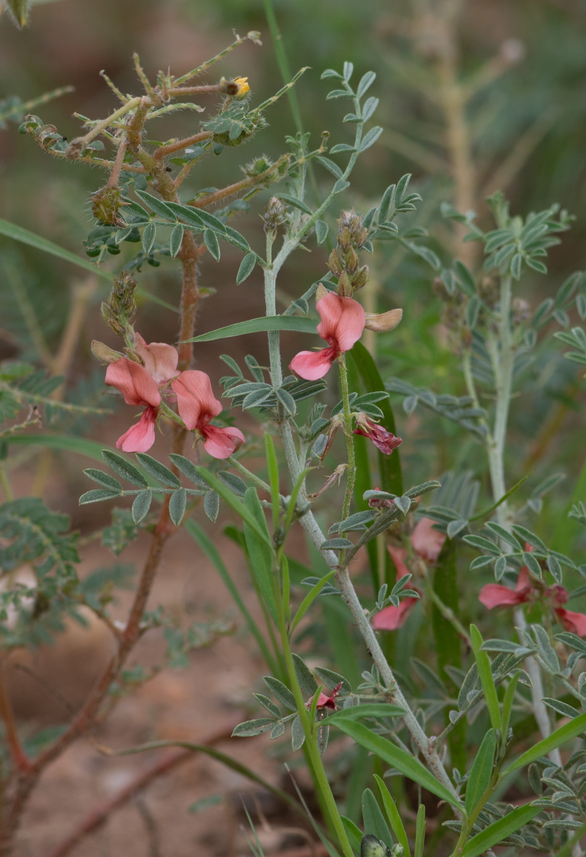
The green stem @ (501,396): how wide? Something like 0.3 cm.
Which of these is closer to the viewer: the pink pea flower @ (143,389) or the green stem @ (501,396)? It's the pink pea flower.
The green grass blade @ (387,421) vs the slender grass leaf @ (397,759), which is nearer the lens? That would be the slender grass leaf.
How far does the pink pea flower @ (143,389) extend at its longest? I'd put the pink pea flower @ (143,389) at 1.8 cm.
